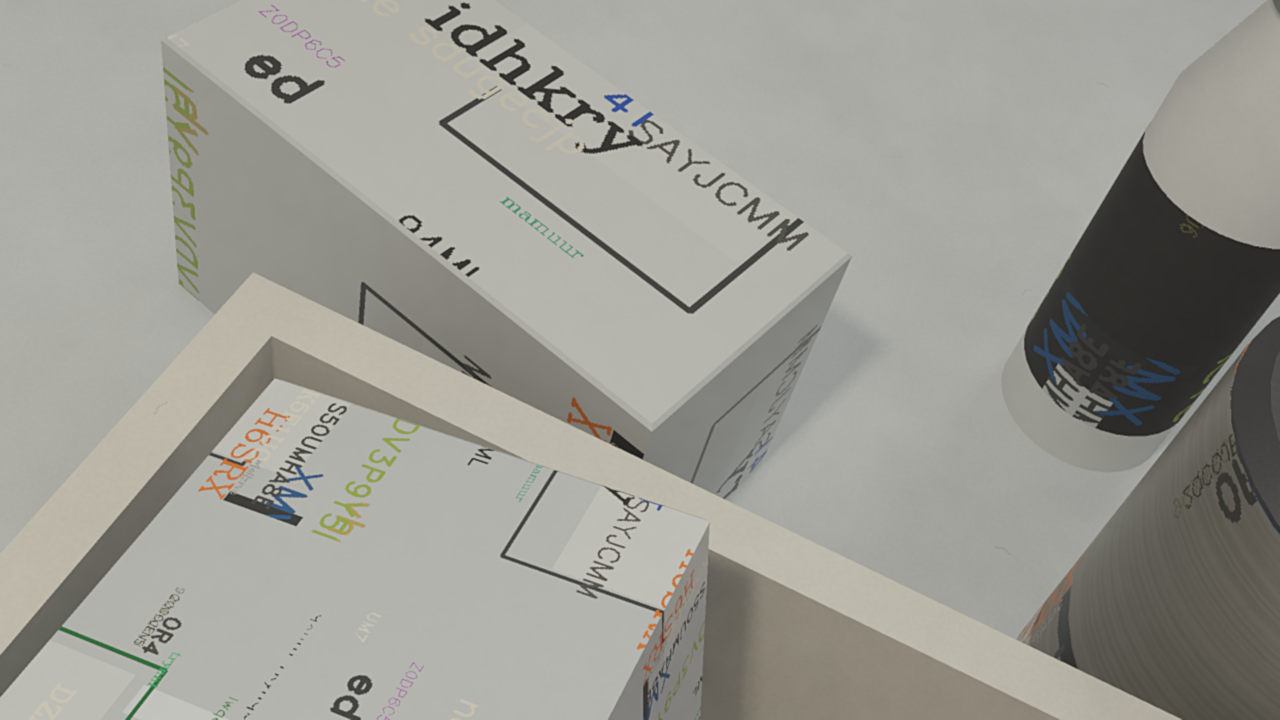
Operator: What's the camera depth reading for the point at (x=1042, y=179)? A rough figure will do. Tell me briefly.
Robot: About 0.43 m.
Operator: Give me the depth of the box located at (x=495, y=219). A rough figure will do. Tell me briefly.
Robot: Its depth is about 0.28 m.
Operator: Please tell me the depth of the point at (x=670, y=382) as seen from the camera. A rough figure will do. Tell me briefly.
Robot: Depth: 0.26 m.
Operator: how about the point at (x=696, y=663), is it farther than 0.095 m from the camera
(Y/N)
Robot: Y
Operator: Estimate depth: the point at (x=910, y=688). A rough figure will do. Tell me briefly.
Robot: Around 0.24 m.
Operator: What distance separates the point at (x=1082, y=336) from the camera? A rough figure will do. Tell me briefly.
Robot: About 0.34 m from the camera.
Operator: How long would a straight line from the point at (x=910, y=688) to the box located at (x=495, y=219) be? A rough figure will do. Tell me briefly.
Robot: roughly 0.11 m
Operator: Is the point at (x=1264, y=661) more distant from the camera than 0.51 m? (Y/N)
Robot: N
